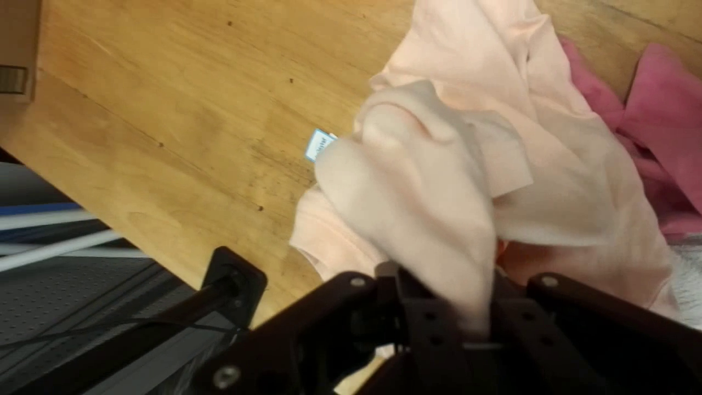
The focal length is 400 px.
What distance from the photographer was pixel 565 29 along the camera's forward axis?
316 millimetres

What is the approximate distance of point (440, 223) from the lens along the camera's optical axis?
0.14m

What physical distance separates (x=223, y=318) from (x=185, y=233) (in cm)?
11.8

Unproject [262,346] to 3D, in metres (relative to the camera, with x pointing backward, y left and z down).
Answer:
(-0.093, 0.021, 0.034)

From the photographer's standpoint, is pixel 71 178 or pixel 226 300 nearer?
pixel 226 300

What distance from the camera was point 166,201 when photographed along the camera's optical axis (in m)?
0.51

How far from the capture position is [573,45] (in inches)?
12.16

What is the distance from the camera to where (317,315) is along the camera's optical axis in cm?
10.4

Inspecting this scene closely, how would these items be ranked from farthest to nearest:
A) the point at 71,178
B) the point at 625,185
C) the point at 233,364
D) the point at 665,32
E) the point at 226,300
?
the point at 71,178 → the point at 226,300 → the point at 665,32 → the point at 625,185 → the point at 233,364

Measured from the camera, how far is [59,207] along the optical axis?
1034 millimetres

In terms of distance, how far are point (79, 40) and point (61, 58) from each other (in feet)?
0.14

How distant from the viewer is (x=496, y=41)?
1.019ft

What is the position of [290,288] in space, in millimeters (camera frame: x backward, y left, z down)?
(-465, 72, 102)

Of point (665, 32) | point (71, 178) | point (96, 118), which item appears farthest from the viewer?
point (71, 178)

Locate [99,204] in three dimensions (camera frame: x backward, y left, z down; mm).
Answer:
(-557, 351, 6)

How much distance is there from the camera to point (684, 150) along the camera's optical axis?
0.781ft

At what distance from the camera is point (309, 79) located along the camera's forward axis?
0.41m

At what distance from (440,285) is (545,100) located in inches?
9.36

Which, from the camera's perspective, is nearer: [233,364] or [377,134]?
[233,364]

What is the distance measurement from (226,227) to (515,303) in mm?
426

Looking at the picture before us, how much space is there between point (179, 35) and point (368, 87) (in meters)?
0.23

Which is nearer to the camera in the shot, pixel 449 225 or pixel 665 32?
pixel 449 225

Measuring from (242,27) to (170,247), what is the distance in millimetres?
290
